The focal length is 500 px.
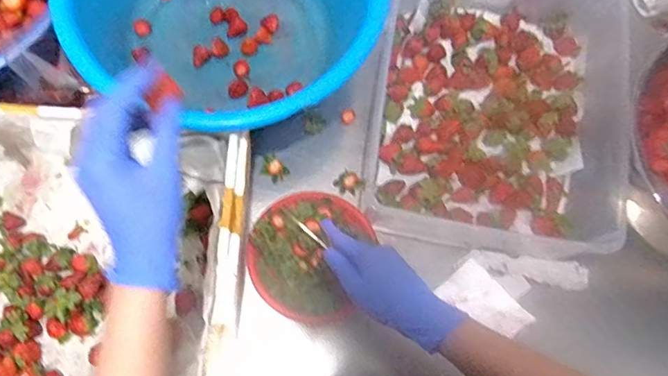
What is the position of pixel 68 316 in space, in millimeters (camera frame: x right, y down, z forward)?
(-310, 150, 538)

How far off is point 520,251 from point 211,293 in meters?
0.390

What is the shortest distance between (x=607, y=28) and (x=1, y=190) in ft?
2.676

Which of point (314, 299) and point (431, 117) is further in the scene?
point (431, 117)

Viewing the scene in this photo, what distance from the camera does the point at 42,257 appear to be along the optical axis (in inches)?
23.16

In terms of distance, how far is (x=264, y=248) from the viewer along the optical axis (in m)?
0.599

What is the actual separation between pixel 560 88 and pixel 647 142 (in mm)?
130

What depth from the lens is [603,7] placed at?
27.50 inches

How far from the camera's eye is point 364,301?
1.646ft

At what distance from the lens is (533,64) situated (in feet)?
2.386

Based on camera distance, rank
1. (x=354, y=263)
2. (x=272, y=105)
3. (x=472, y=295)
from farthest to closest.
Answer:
(x=472, y=295) → (x=272, y=105) → (x=354, y=263)

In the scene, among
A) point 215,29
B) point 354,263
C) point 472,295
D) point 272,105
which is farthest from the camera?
point 215,29

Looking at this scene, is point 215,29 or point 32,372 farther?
point 215,29

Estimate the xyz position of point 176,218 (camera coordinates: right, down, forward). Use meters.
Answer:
(-0.116, 0.023, 0.352)

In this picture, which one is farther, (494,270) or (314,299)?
(494,270)

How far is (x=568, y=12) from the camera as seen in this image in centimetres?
72.6

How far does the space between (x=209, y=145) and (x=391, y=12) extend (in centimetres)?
27.7

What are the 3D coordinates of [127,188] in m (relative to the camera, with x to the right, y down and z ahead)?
(-0.142, 0.000, 0.326)

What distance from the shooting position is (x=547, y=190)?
693 millimetres

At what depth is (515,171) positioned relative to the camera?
26.95 inches

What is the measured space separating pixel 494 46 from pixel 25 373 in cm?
72.0

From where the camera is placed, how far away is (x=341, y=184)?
0.688 m

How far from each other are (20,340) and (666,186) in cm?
83.3
